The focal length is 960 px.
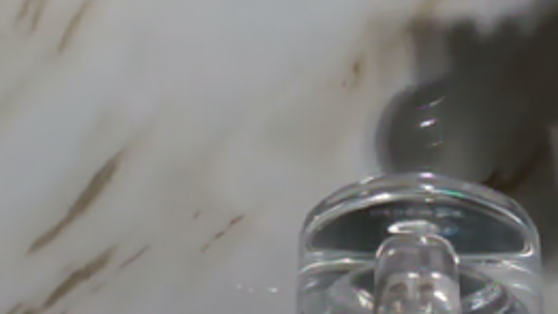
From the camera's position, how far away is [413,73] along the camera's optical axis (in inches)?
16.14

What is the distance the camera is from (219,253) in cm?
45.2

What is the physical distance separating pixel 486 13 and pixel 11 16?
202 mm

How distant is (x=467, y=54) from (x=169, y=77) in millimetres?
127

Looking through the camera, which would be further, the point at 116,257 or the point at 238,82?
the point at 116,257

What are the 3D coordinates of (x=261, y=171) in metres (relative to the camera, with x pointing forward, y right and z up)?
(0.434, -0.008, -0.007)

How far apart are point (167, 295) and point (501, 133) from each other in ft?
0.570

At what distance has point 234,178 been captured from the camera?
437 mm

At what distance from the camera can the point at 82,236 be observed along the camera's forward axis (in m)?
0.456

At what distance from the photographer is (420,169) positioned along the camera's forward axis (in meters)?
0.426

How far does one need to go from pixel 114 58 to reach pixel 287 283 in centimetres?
13.2

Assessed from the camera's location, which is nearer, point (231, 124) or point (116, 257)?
point (231, 124)

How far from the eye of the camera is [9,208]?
455 millimetres

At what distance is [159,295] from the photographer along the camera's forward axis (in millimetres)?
465

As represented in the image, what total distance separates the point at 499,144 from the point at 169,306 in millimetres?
173

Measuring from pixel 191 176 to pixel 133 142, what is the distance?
3.0 cm

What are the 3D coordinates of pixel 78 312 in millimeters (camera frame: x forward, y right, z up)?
(473, -99, -77)

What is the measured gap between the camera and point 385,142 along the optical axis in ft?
1.387

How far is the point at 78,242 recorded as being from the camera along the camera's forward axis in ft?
1.503

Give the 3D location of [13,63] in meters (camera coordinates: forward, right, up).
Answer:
(0.426, -0.118, 0.042)
